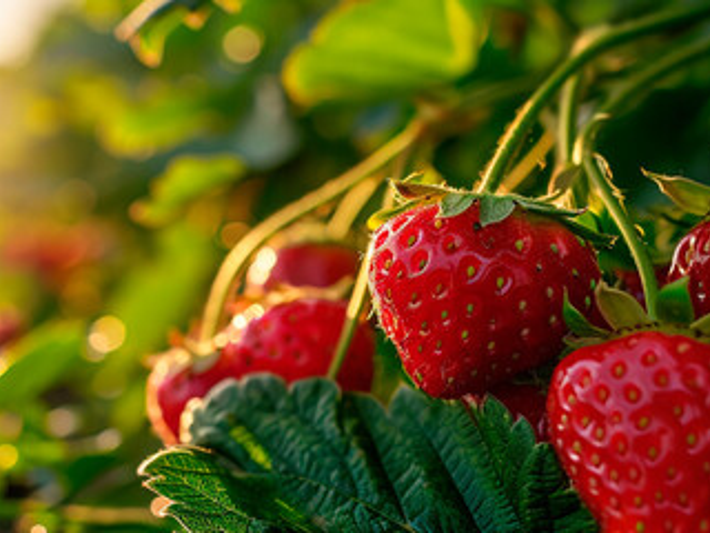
> Work out whether the strawberry calyx at pixel <487, 207> or the strawberry stem at pixel <293, 216> is the more distant one. Use a full sentence.
Between the strawberry calyx at pixel <487, 207> and the strawberry stem at pixel <293, 216>, the object deeper in the scene is the strawberry stem.
> Pixel <487, 325> is how far from the camera? Use a full sentence.
The distance between the lens and pixel <487, 325> is 8.8 inches.
> If I'm looking through this camera, how far away is pixel <447, 263>? Use a full sentence.
From the lens, pixel <447, 263> is about 8.9 inches away.
> Who's farther from the camera here, pixel <460, 58> or pixel <438, 269>? Use a full sentence.
Between pixel <438, 269> and pixel <460, 58>, the one that lies farther from the camera is pixel <460, 58>.
